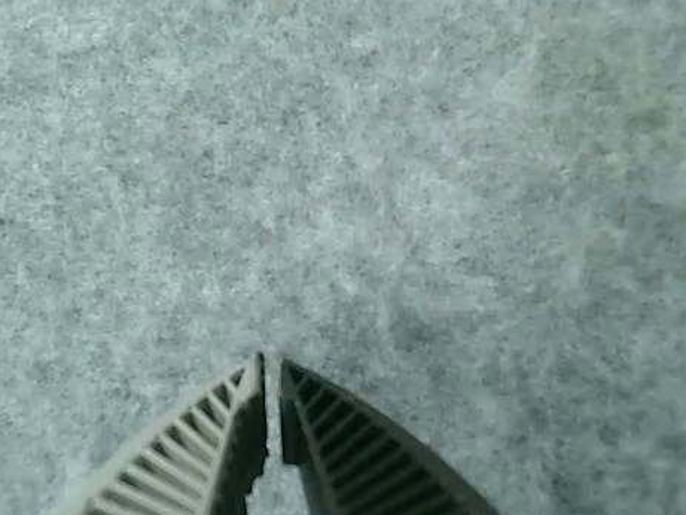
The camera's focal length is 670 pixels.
Query: Which is farther out, the surface at (159,110) or the surface at (139,457)? Format: JSON
Result: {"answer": "surface at (159,110)"}
Query: How far does the camera sit from the surface at (225,189) (centimeters)? Format: JSON
Result: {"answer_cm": 15.6}
Query: is the surface at (674,435) nearer to camera compared to the surface at (293,112)
Format: JSON
Result: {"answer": true}
Query: What is the distance between the camera and the surface at (396,274) (centimeters)? Format: JSON
Result: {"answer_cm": 14.8}
Query: Depth reading at the surface at (237,195) (centimeters)? Format: JSON
Result: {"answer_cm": 15.5}
